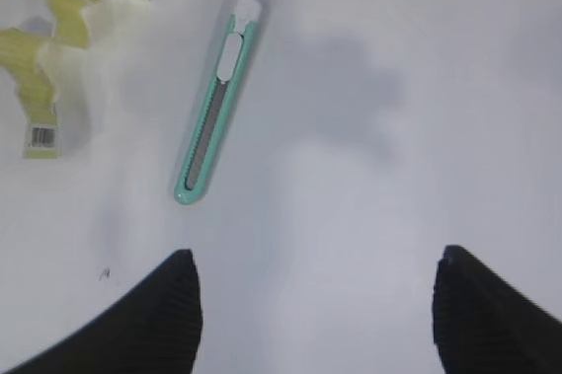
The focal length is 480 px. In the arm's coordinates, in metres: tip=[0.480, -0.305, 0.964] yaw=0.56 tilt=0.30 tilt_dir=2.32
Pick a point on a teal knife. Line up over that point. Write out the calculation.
Teal knife: pixel (218, 101)
Going straight down, the gripper lands at: (325, 164)
Error right in the picture ≈ -0.062 m
Error up in the picture ≈ 0.038 m
Picture right, in the arm's axes = (cos(yaw), sin(yaw)) = (cos(0.56), sin(0.56)) = (0.847, 0.531)
Picture up, in the arm's axes = (-sin(yaw), cos(yaw)) = (-0.531, 0.847)
Move = error right × picture right + error up × picture up = -0.062 × (0.847, 0.531) + 0.038 × (-0.531, 0.847) = (-0.073, -0.001) m
New position = tip + move = (0.480, -0.305) + (-0.073, -0.001) = (0.407, -0.306) m
Length of the move = √((-0.073)² + (-0.001)²) = 0.073 m
Lined up before the move (within 0.02 m)? 0.073 ≥ 0.02, so no
